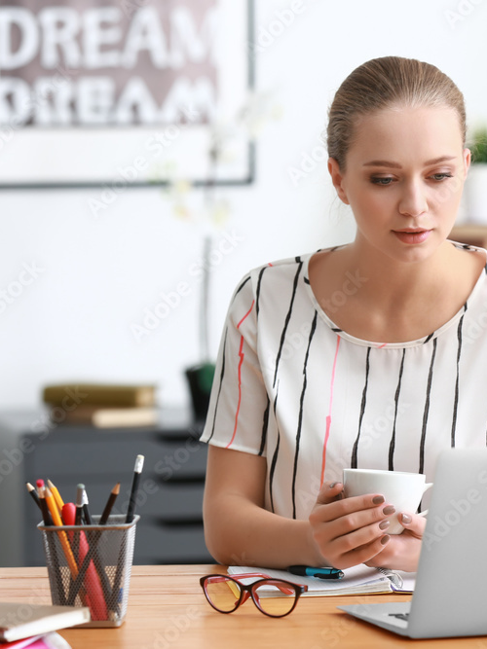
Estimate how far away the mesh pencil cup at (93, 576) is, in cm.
314.5
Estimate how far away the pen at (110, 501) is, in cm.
327.6
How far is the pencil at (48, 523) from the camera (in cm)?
317.2
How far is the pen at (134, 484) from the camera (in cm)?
333.5
